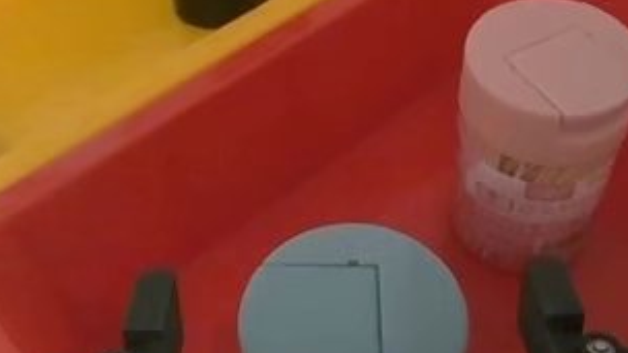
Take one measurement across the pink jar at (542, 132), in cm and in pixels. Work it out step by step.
Actual span ~ 4.5 cm
Edge pixels: (458, 121), (622, 143)
Apparent span = sqrt((622 - 458)**2 + (143 - 121)**2) = 165 px
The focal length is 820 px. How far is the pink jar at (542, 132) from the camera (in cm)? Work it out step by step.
Distance = focal length * actual span / apparent span = 820 * 4.5 / 165 = 22.4 cm
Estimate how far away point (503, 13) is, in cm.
23.4
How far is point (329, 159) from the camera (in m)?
0.299
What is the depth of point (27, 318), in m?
0.225
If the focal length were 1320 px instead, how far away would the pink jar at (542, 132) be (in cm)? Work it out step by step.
Distance = focal length * actual span / apparent span = 1320 * 4.5 / 165 = 36.0 cm
